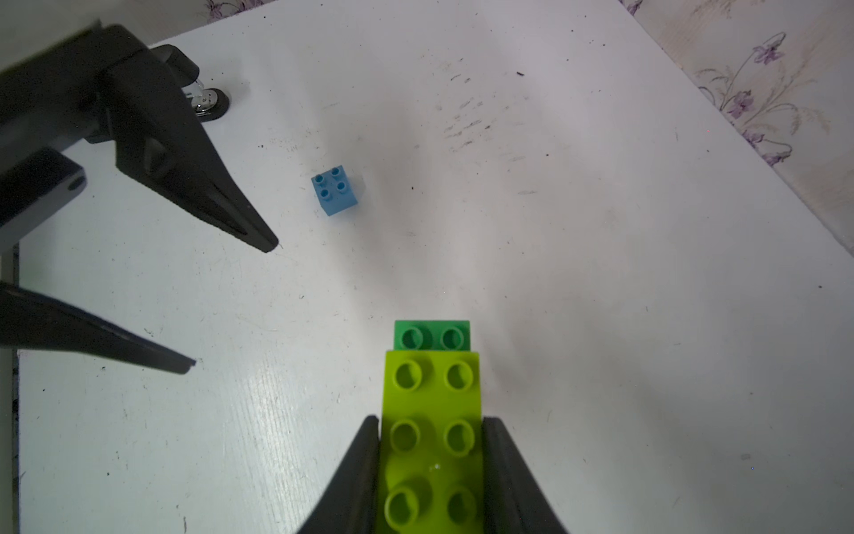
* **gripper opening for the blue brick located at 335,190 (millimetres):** 30
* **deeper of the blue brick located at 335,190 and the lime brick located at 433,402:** blue brick
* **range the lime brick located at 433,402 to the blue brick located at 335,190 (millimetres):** 220
